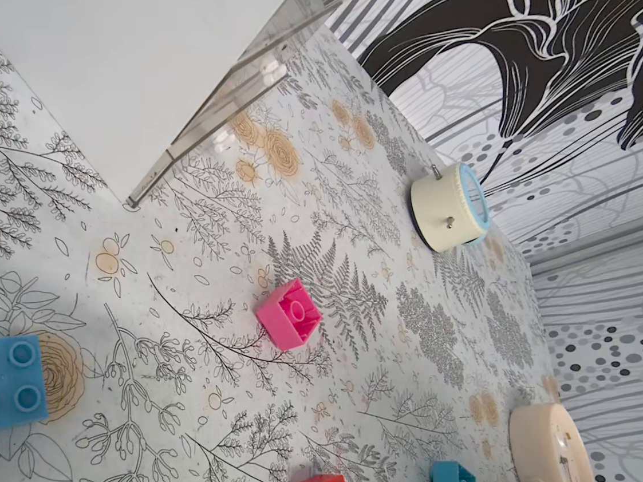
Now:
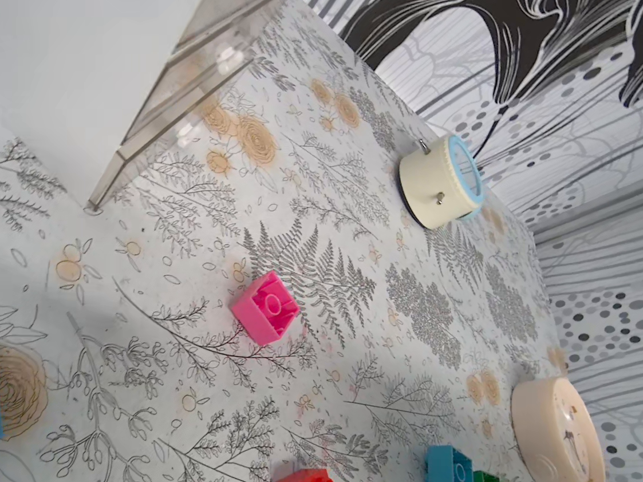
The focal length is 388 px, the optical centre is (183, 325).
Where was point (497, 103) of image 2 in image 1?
[502, 137]
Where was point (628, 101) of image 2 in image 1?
[626, 144]
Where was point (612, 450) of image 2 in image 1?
[601, 479]
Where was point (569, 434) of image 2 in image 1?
[564, 460]
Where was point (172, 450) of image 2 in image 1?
[198, 446]
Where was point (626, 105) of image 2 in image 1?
[623, 147]
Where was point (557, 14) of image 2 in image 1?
[563, 57]
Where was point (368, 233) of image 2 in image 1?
[381, 251]
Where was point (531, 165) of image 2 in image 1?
[531, 198]
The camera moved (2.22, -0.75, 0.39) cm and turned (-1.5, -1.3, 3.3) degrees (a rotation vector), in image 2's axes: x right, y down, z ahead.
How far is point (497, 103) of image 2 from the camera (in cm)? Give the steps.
Same point in image 1: (502, 137)
Lens distortion: small, but non-square pixels can throw off triangulation
Depth: about 54.6 cm
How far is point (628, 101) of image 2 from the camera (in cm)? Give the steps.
Same point in image 1: (626, 144)
Lens distortion: small, but non-square pixels can throw off triangulation
Depth: about 52.1 cm
